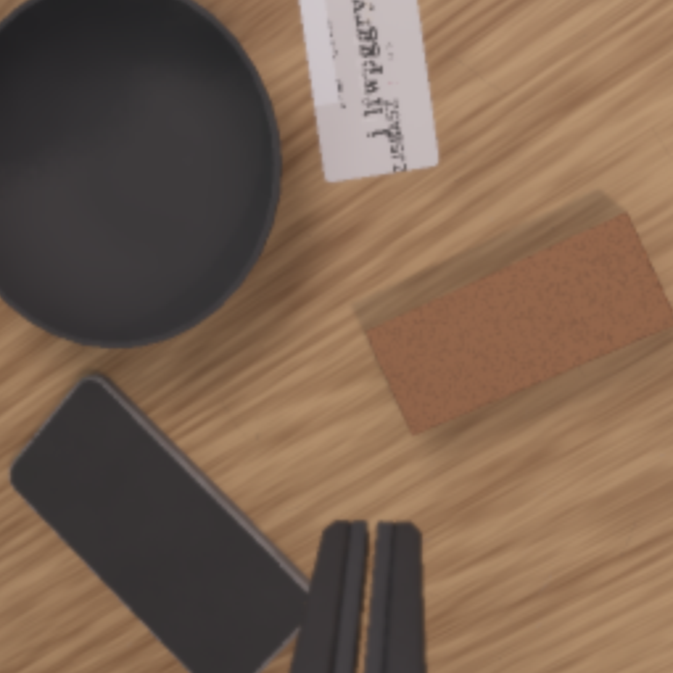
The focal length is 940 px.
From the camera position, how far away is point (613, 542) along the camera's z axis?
16.15 inches

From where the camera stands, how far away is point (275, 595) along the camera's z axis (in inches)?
17.97

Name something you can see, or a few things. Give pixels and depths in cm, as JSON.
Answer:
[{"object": "phone", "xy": [162, 537], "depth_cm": 47.2}, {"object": "card", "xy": [370, 77], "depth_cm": 41.6}, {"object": "bowl", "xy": [112, 162], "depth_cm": 45.8}]

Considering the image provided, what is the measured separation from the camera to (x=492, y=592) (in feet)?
1.414

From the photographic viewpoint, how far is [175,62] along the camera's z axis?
17.19 inches
